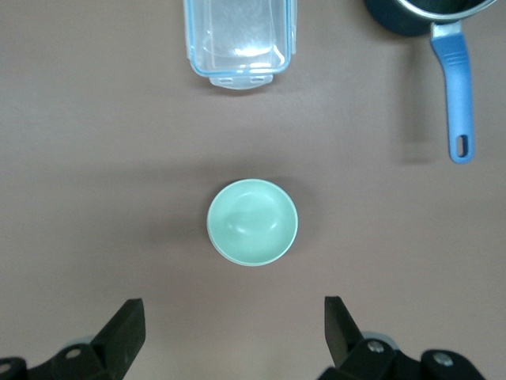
Suppose a camera move to centre the blue handle is too large. Which side of centre will the blue handle end up on, right or left?
left

Which half of the picture (left or right) would you mask so that the blue handle disappears?
right

